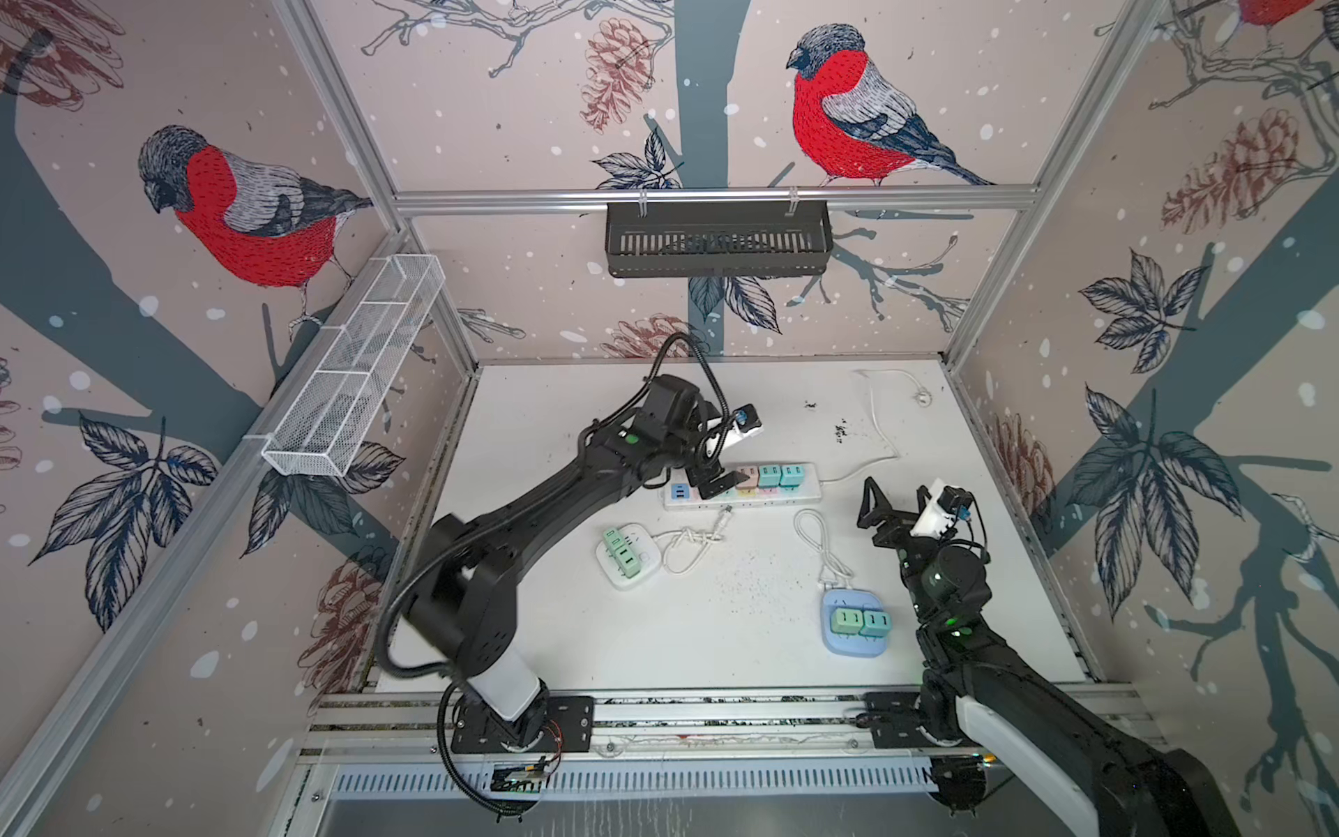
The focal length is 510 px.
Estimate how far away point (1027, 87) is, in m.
0.825
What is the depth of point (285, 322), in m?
0.732
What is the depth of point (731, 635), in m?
0.838
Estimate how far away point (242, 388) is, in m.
0.659
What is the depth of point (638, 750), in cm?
72.9
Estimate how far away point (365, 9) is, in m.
0.739
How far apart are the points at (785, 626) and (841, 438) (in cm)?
41.6
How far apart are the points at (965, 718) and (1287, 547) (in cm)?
39.5
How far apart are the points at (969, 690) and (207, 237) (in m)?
1.067
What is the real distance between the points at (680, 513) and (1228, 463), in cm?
76.6
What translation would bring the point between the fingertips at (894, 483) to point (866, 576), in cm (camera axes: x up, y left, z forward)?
-17.2, 2.1, 6.6
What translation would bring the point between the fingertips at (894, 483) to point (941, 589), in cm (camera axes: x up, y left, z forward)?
-10.3, 1.8, -18.4
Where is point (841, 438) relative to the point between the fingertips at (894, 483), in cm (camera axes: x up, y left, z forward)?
5.5, 0.4, 26.4
